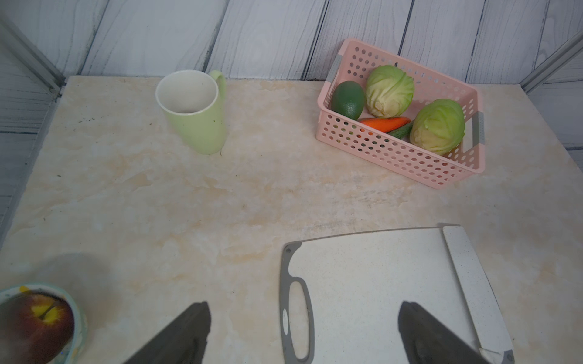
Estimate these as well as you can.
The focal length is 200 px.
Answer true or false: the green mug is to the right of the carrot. false
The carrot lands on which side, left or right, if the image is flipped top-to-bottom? right
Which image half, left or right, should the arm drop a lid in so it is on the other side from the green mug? right
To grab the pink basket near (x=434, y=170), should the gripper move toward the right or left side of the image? right
